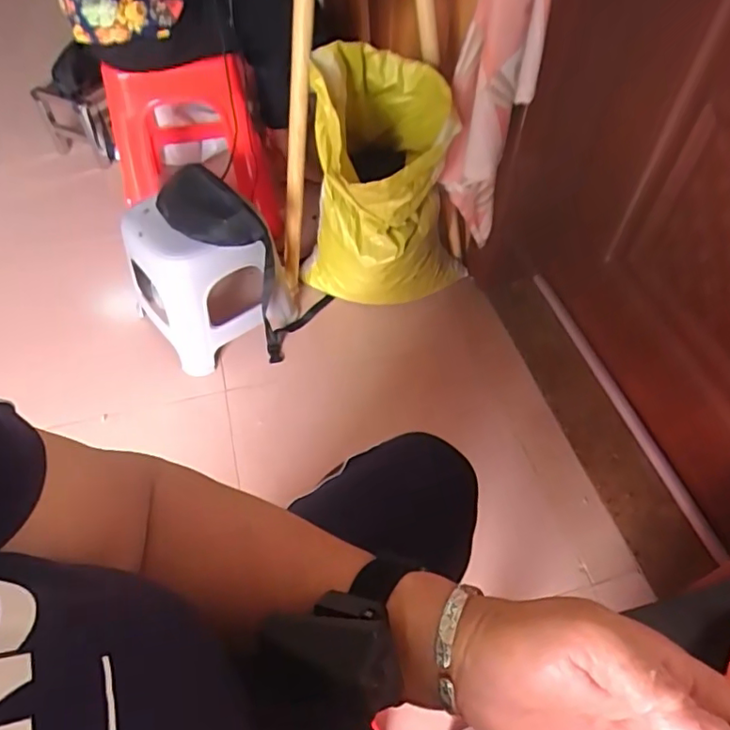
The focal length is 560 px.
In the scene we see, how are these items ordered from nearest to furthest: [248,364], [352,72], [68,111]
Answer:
1. [352,72]
2. [248,364]
3. [68,111]

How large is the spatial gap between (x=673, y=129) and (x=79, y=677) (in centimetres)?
110.8

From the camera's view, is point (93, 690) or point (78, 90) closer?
point (93, 690)

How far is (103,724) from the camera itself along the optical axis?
16.3 cm

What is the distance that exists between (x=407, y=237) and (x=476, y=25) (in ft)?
1.408

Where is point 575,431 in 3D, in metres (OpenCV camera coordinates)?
(0.483, 0.152, 1.287)

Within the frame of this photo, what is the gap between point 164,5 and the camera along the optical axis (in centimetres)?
102.5

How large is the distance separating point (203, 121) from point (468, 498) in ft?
4.687

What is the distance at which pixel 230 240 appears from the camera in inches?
44.27

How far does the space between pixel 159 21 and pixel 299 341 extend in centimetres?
72.7

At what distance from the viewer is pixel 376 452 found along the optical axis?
0.588 m

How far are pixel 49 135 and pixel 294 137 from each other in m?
0.975

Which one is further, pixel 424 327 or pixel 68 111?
pixel 68 111

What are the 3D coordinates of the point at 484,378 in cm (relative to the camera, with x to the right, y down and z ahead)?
(26.1, 3.0, 121.9)

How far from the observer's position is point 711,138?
89.7 centimetres

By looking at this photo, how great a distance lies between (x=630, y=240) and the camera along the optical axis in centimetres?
112.3

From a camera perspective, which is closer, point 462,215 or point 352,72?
point 352,72

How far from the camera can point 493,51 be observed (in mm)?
939

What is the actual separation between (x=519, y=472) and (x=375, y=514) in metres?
0.666

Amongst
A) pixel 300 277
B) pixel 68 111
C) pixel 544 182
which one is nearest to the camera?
pixel 544 182

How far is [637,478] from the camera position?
1175 mm

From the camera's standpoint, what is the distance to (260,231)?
3.627ft

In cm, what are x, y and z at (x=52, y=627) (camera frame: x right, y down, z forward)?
(-9.3, 7.9, 16.7)
